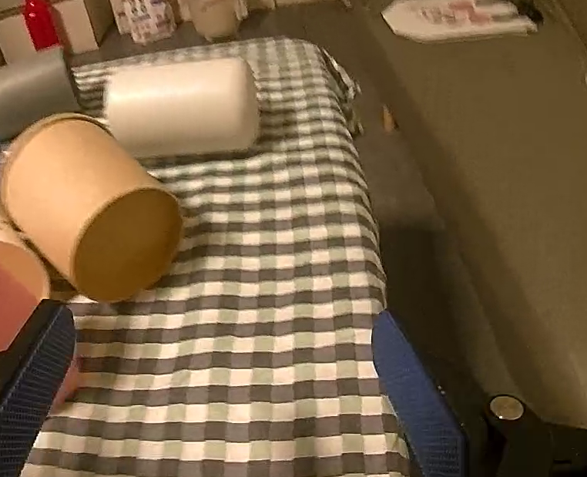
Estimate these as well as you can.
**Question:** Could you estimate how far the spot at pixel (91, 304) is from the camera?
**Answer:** 26.0 centimetres

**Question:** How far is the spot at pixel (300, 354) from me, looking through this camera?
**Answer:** 22.9 centimetres

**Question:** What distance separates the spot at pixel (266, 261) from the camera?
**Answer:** 27.5 centimetres

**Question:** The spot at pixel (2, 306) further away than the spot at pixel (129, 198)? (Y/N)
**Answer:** N

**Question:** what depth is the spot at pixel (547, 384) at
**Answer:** 45.2 centimetres

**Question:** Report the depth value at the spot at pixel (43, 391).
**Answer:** 8.8 centimetres

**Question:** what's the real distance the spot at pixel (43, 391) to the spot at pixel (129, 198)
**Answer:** 14.9 centimetres

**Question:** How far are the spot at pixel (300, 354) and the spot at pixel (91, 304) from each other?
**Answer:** 12.6 centimetres

